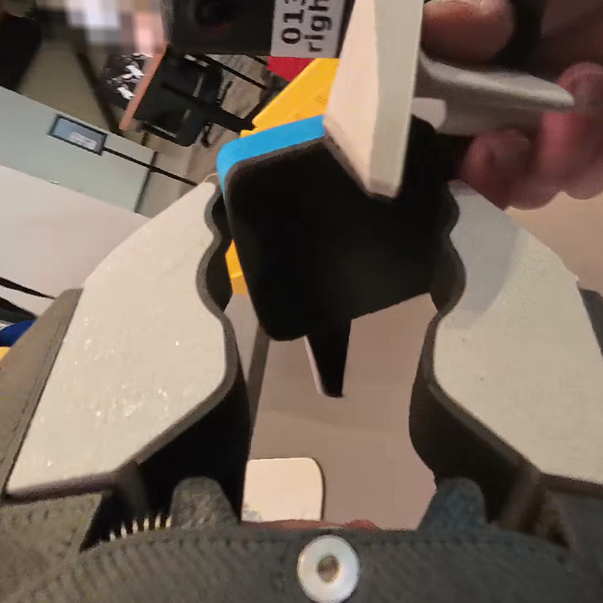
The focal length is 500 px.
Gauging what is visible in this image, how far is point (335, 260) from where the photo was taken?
117 millimetres

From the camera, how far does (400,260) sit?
12.0cm

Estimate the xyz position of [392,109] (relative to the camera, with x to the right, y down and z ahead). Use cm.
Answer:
(1.7, -3.6, 8.6)

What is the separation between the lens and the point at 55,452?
0.07 metres

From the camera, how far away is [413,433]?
82mm

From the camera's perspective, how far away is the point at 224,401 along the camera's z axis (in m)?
0.07

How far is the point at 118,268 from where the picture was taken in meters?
0.10

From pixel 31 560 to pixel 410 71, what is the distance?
0.309ft

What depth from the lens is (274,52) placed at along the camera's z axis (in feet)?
0.69

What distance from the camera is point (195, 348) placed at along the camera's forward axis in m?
0.08

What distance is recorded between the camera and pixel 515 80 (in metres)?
0.11

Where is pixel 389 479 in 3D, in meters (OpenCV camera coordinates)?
(0.065, 0.121, 0.375)

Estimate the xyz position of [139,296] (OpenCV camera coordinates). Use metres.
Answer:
(-0.028, -0.002, 0.091)
